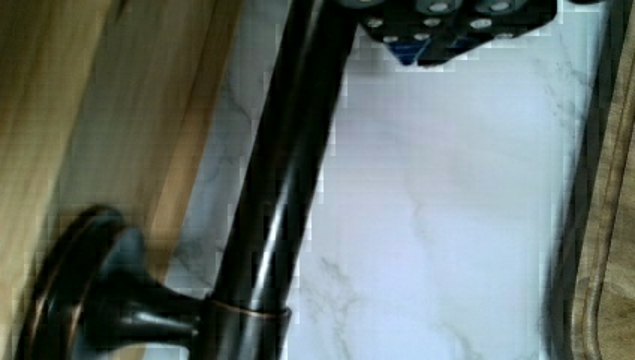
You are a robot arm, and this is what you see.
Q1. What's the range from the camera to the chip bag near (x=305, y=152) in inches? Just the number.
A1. not visible

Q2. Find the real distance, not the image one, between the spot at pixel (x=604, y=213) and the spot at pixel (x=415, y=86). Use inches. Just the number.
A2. 4.2

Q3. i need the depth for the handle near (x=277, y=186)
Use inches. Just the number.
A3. 4.5

